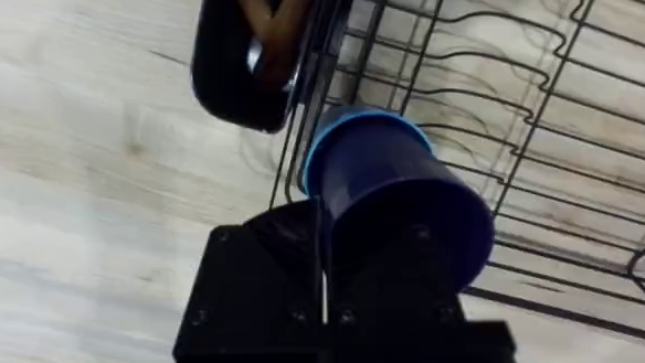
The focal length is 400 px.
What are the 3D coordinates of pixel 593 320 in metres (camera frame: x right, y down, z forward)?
(0.282, 0.145, 0.425)

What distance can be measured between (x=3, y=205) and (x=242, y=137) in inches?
8.97

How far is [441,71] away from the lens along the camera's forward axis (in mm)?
333

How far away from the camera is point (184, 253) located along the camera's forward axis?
15.12 inches

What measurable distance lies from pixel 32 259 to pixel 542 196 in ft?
1.58

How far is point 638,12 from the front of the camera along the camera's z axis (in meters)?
0.32

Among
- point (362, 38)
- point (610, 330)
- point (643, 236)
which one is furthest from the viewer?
point (610, 330)

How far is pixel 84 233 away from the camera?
0.37 meters

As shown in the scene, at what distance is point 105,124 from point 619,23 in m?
0.43

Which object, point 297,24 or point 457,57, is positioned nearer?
point 297,24

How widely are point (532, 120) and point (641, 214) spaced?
14.7 cm

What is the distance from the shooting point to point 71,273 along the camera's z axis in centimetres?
38.8

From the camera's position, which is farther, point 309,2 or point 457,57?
point 457,57

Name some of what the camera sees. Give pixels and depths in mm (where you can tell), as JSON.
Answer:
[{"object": "cup", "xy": [386, 192]}, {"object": "rack", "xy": [535, 114], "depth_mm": 348}]

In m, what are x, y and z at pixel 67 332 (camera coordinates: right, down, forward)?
(-0.260, 0.155, 0.411)

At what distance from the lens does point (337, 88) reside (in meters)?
0.34

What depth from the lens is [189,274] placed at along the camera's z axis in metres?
0.39

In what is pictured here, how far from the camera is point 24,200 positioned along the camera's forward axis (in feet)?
1.19
